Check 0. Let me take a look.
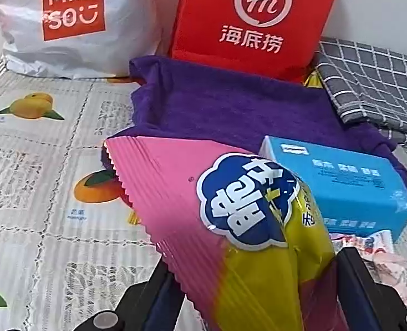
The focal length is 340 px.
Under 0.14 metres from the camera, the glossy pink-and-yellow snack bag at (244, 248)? yes
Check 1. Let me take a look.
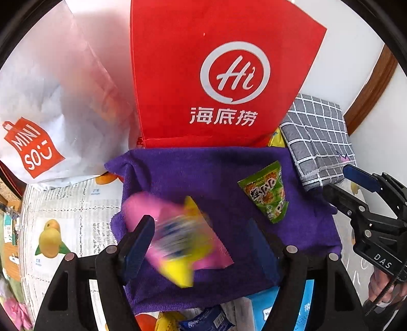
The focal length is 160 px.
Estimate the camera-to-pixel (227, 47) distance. 0.124 metres
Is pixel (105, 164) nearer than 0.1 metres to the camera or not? no
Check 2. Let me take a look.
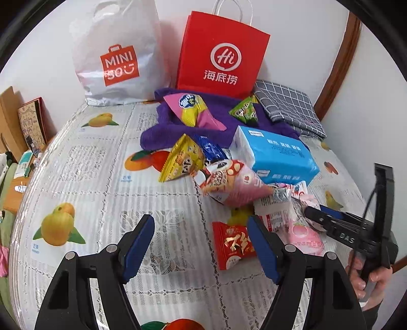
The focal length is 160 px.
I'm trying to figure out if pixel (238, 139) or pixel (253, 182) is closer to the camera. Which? pixel (253, 182)
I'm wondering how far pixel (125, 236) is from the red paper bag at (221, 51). 0.431 metres
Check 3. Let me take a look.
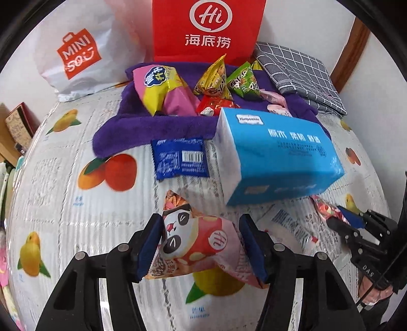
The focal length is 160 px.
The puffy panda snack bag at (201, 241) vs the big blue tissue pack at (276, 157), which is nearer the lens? the puffy panda snack bag
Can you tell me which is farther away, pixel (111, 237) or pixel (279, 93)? pixel (279, 93)
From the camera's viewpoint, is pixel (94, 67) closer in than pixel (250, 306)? no
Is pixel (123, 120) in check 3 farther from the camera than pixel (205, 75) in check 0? no
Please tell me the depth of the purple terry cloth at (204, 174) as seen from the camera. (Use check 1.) 0.242 metres
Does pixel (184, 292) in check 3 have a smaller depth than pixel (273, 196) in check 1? yes
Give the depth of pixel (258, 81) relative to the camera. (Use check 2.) 0.470 metres
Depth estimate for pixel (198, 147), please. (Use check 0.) 0.122 metres
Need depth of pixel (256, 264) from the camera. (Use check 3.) 0.070 metres
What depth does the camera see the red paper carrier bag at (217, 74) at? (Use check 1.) 0.151 metres
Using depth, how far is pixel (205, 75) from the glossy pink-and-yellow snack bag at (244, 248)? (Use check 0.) 0.436 metres
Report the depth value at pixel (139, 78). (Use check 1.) 0.136 metres
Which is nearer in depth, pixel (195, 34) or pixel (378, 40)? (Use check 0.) pixel (195, 34)
